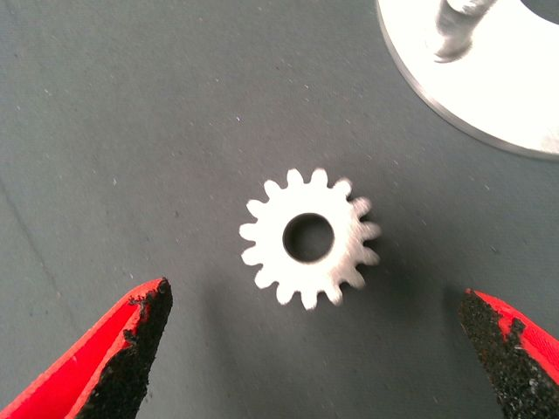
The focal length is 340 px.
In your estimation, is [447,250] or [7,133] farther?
[7,133]

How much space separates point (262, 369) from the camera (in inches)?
4.81

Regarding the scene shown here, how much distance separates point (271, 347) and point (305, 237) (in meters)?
0.042

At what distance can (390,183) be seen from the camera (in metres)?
0.121

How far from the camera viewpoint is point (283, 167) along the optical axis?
0.415ft

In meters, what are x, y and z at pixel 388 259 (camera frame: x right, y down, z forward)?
(0.036, 0.016, 0.119)

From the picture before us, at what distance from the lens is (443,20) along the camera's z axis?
0.098 m

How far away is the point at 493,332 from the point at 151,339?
84 mm

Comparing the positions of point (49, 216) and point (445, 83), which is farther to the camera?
point (49, 216)

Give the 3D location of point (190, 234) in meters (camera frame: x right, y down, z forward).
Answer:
(-0.036, 0.008, 0.129)

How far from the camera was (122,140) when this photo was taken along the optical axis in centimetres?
13.6

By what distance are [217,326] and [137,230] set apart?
0.159 ft

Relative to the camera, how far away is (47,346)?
0.438 ft

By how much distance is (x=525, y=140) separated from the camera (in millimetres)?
111

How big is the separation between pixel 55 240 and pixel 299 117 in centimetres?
10.9

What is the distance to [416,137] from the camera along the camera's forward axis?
0.121 metres

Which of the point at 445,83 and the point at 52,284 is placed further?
the point at 52,284

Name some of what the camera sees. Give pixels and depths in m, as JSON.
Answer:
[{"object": "bright silver planetary gear", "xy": [309, 237], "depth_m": 0.123}, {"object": "disc", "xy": [489, 78], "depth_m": 0.113}]
